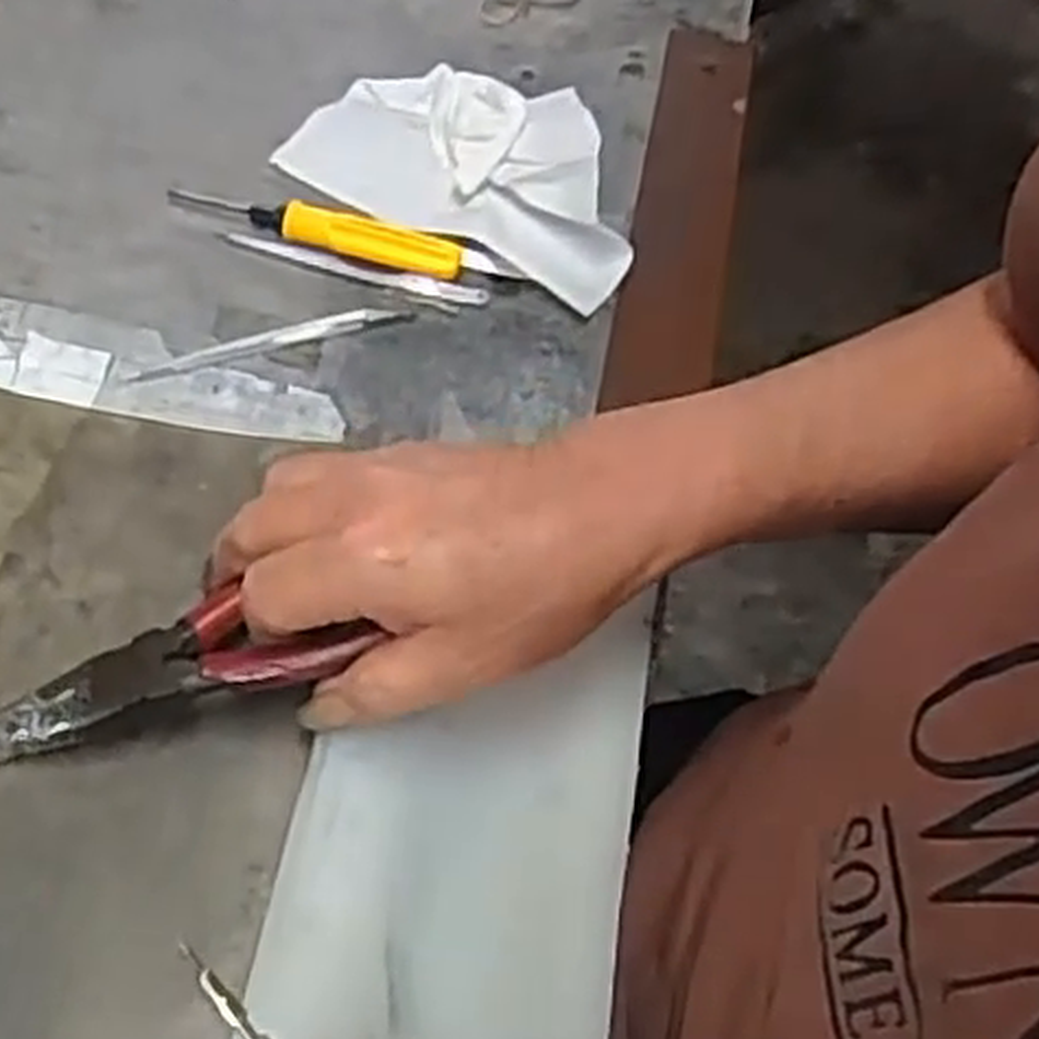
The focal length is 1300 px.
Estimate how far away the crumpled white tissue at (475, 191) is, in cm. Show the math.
Endpoints: (310, 113), (631, 262)
Actual size ≈ 14.3 cm
Apparent size = √((631 - 310)² + (262 - 113)²) = 354 px
Distance from the camera = focal length · actual size / apparent size = 1300 · 14.3 / 354 = 52.5 cm
